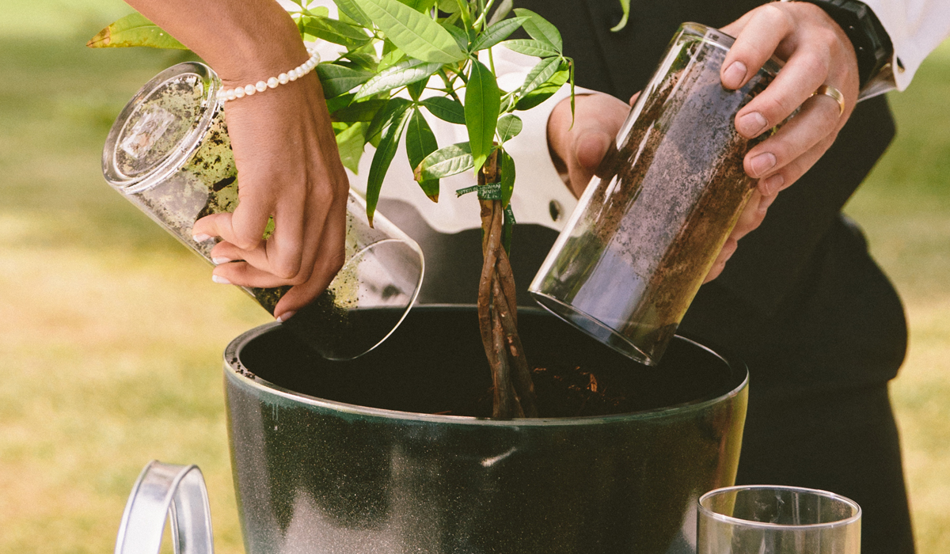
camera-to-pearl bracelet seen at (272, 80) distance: 71 cm
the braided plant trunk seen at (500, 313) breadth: 2 cm
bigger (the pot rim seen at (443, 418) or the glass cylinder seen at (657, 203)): the pot rim
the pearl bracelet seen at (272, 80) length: 6 cm
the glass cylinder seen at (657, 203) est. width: 8 cm
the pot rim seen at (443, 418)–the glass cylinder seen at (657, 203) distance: 18 cm
